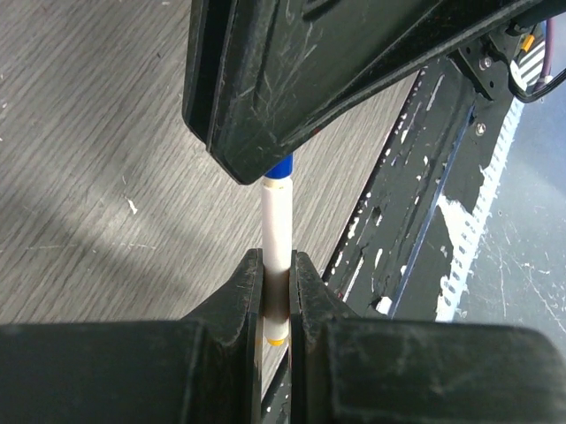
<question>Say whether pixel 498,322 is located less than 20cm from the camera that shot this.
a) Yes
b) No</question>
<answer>b) No</answer>
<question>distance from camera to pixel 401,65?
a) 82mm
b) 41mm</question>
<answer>a) 82mm</answer>
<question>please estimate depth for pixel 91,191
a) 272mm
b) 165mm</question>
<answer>b) 165mm</answer>
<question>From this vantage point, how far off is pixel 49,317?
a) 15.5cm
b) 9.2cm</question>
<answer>a) 15.5cm</answer>
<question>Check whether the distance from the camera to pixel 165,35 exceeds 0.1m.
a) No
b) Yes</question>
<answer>b) Yes</answer>
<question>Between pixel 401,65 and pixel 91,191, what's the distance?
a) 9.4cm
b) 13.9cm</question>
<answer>b) 13.9cm</answer>
